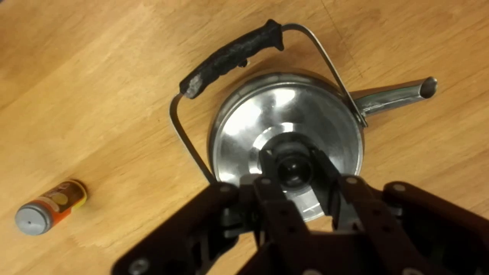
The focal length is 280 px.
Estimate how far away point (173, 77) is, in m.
0.243
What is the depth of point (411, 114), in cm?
24.5
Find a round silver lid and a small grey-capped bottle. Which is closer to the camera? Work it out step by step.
Round silver lid: at (328, 115), depth ≈ 17.0 cm
Small grey-capped bottle: at (52, 208), depth ≈ 23.0 cm
Comparison: 17.0 < 23.0
Answer: round silver lid
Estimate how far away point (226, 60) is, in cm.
17.6
